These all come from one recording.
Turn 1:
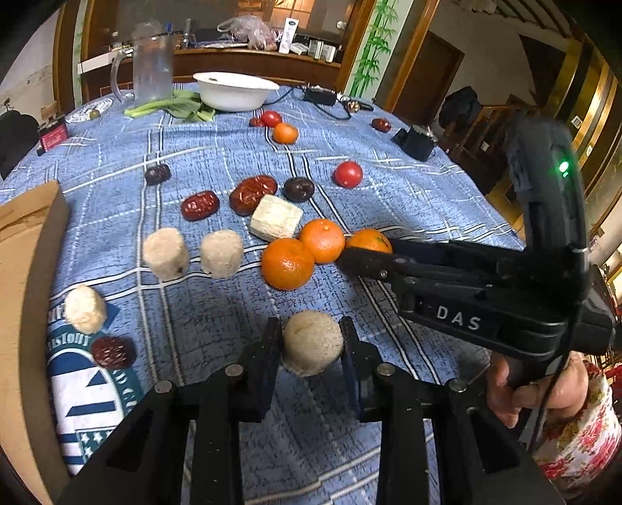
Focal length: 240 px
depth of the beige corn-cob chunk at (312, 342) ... 9.9 centimetres.
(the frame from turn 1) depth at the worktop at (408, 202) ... 26.2 centimetres.
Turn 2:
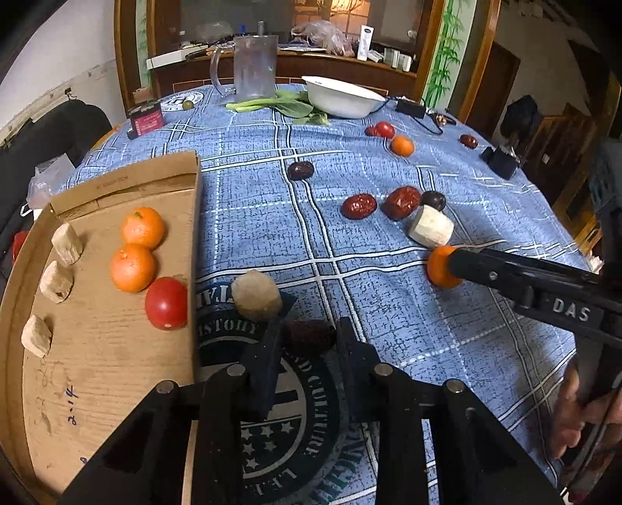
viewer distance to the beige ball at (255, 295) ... 13.2 centimetres.
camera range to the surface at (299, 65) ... 68.5 centimetres.
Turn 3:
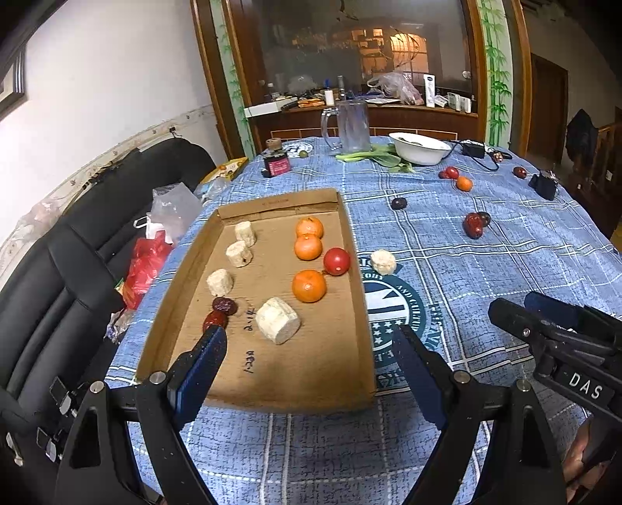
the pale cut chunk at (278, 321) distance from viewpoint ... 19.8 centimetres.
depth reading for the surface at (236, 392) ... 18.0 centimetres.
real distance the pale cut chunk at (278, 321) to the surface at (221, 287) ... 9.9 centimetres.
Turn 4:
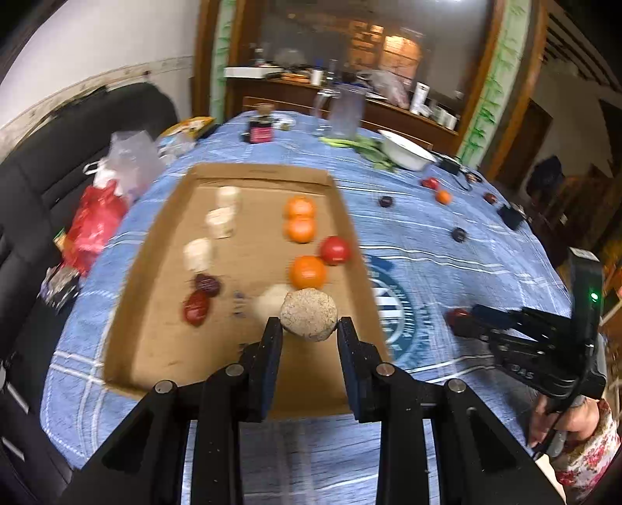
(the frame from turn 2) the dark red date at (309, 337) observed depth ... 11.4 centimetres.
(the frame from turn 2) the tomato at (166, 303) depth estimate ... 11.0 centimetres.
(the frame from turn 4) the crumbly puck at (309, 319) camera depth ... 11.4 centimetres.
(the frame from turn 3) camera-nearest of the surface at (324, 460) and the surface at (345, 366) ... The surface at (324, 460).
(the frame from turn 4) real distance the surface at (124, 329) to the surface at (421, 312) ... 28.3 centimetres.
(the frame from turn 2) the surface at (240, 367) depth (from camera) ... 7.6 centimetres.
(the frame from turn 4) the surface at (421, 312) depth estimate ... 23.5 centimetres.
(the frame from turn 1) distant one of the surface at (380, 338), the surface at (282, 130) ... The surface at (282, 130).
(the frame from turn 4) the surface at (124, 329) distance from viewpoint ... 14.1 centimetres.
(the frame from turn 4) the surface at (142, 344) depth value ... 15.5 centimetres.
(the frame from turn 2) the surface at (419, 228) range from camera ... 17.5 centimetres.
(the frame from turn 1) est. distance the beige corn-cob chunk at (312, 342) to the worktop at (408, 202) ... 22.7 centimetres.
